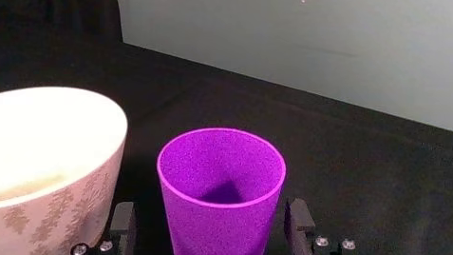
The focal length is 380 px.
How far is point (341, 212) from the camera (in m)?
0.268
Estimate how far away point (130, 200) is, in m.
0.281
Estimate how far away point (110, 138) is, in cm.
25.4
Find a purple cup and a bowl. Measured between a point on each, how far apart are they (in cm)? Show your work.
Purple cup: pixel (221, 174), depth ≈ 22.0 cm
Bowl: pixel (7, 178), depth ≈ 27.3 cm
Offset in the image plane ≈ 15.3 cm
Depth offset = 27.3 − 22.0 = 5.3 cm
Distance = √(offset in the image plane² + depth offset²) = √(15.3² + 5.3²) = 16.2 cm
